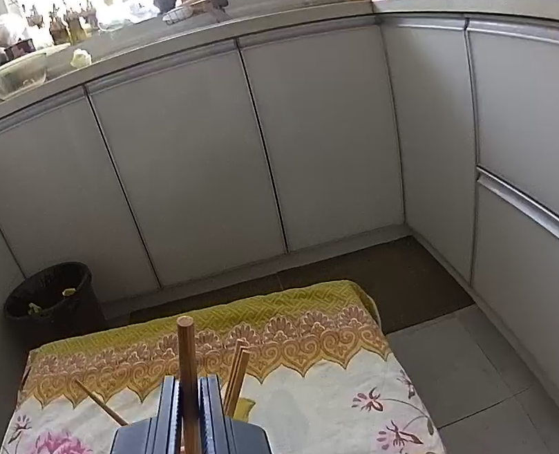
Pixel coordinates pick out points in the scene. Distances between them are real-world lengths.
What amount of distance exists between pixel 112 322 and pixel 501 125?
47.51 inches

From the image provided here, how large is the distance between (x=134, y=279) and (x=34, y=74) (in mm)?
730

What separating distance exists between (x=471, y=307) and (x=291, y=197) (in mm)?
599

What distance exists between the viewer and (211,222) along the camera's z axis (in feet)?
3.956

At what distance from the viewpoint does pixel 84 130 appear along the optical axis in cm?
100.9

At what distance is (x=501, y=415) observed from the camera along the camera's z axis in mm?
768

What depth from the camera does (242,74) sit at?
3.456 ft

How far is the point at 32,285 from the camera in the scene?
1046 millimetres

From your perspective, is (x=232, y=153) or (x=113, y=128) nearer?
(x=113, y=128)

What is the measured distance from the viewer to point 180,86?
1.028 metres

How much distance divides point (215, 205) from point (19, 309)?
24.47 inches

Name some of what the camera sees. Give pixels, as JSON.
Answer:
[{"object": "dark trash bin", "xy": [57, 300]}]

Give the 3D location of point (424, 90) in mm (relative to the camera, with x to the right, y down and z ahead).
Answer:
(372, -343, 991)

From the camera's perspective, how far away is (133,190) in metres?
1.107

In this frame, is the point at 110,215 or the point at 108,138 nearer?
the point at 108,138

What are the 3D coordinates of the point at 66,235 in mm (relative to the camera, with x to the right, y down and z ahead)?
(-604, 15, 1112)

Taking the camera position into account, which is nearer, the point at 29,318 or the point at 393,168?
the point at 29,318

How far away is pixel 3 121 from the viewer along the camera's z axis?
93.3 centimetres
